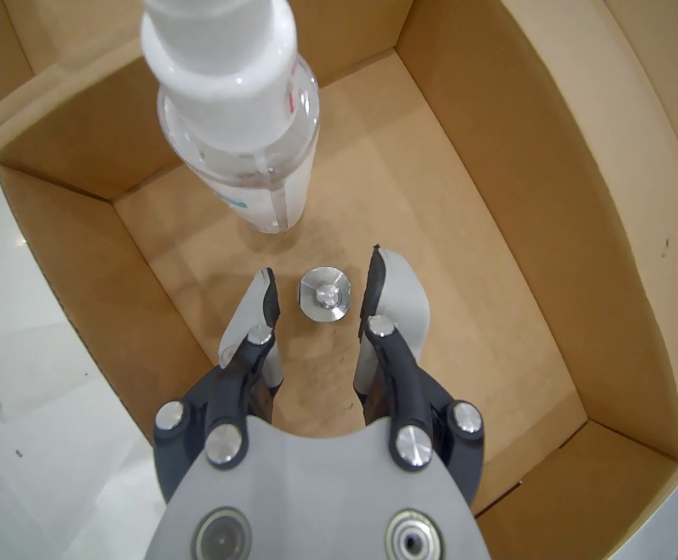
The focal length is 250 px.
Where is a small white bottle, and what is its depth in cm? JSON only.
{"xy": [239, 99], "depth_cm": 4.3}
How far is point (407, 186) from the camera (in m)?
0.159
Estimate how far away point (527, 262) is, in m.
0.158
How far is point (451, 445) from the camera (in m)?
0.061
